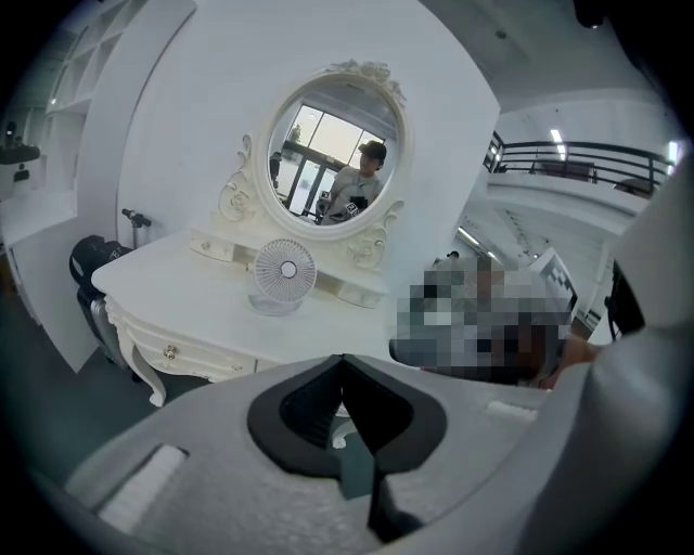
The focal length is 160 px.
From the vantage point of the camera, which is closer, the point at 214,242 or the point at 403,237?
the point at 214,242

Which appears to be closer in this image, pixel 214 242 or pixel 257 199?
pixel 214 242

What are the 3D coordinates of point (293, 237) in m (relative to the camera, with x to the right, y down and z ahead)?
(-0.188, -0.138, 0.571)

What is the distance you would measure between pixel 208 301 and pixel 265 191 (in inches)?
15.43

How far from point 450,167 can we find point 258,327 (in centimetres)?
89.4

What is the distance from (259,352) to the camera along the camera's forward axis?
28.3 centimetres

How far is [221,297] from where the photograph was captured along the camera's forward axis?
346 millimetres

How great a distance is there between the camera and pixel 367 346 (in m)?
0.431

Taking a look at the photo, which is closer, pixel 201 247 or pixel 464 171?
pixel 201 247

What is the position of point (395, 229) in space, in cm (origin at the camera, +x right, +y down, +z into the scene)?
(19.9, -18.6, 62.3)

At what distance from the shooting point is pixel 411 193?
57.0 cm

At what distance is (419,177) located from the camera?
21.54 inches

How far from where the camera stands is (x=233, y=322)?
308mm

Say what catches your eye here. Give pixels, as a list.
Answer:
- small knob (171, 353)

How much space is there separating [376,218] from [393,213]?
0.066 metres

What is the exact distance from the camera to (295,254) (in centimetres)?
36.5

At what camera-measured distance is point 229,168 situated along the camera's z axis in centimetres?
43.4

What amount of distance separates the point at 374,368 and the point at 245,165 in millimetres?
657
